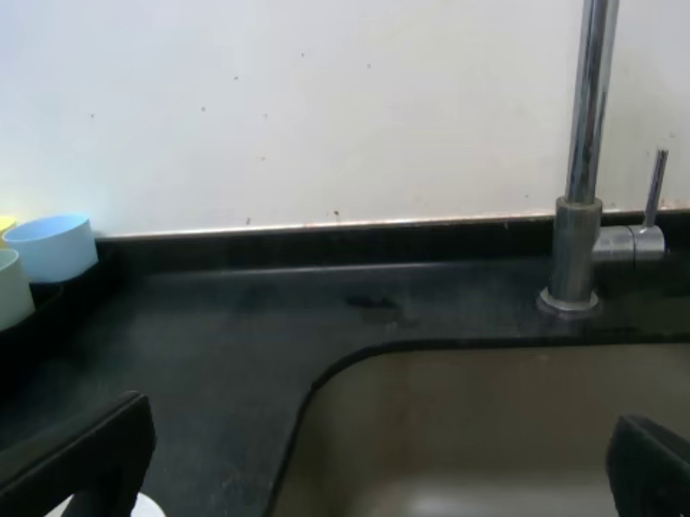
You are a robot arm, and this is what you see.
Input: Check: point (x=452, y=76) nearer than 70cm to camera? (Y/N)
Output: Y
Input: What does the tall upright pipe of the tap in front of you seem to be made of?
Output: It seems to be made of shiny metal.
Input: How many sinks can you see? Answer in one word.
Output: One
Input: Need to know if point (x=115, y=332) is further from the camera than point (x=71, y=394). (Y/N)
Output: Y
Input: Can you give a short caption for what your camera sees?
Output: A dark kitchen counter with a sink beside a pale, speckled wall.
